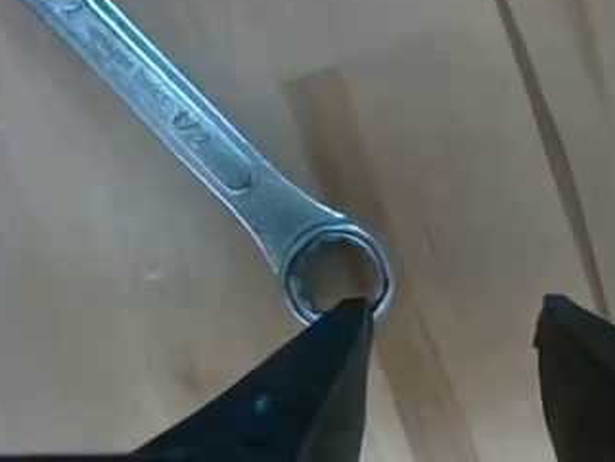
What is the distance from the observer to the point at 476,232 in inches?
4.53

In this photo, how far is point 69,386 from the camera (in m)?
0.12

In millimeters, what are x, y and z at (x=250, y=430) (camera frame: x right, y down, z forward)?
(-5, 20, 64)

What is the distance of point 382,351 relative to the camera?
118 millimetres

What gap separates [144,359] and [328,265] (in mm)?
38

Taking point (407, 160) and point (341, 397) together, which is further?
point (407, 160)

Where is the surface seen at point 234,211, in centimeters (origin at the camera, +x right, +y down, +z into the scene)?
(-1.3, -0.4, 11.8)

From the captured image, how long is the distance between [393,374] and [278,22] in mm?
69

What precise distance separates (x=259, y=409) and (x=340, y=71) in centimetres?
6.8

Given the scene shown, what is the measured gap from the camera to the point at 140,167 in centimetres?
12.0

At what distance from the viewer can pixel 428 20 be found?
0.11m

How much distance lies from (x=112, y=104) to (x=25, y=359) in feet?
0.16

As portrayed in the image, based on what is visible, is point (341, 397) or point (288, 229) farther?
point (288, 229)

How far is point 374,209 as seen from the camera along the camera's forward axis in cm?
11.7

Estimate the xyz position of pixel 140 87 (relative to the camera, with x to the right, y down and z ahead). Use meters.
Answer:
(-0.029, -0.026, 0.117)

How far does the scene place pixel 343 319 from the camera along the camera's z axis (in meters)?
0.09

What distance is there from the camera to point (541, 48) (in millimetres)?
112

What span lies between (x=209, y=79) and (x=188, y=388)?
5.7 cm

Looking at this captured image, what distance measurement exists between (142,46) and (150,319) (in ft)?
0.16

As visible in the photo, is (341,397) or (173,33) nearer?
(341,397)

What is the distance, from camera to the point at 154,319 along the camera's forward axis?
121 mm
